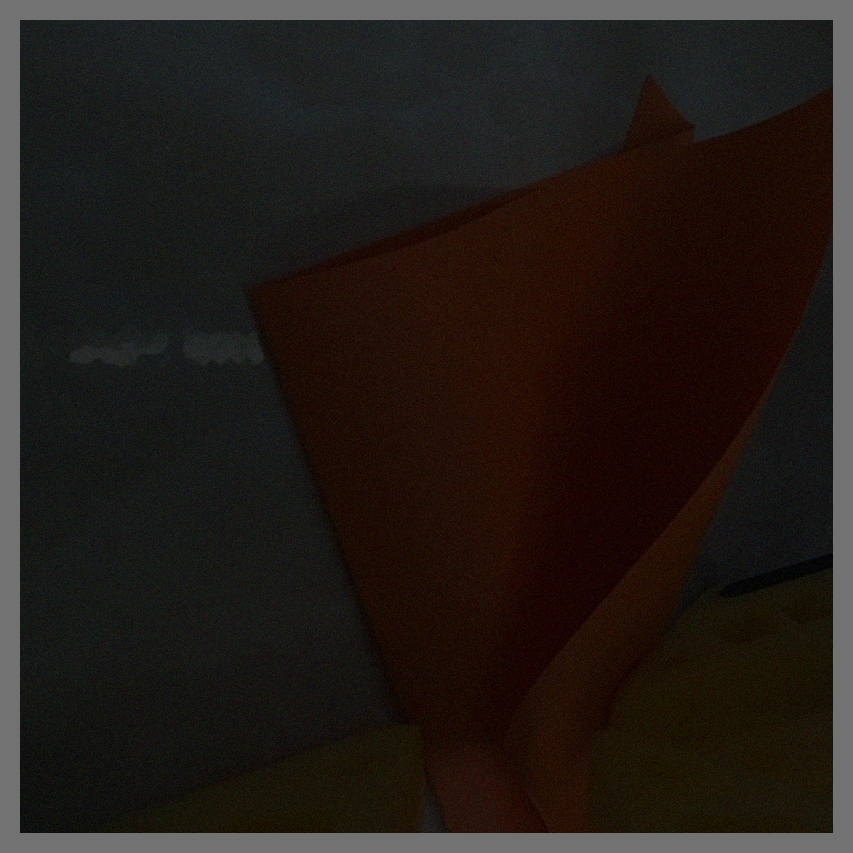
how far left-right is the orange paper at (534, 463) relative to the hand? Right: 0.3 cm
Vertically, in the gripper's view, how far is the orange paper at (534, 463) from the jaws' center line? Up: 3.1 cm
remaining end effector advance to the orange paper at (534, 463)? Approximately 2.1 cm
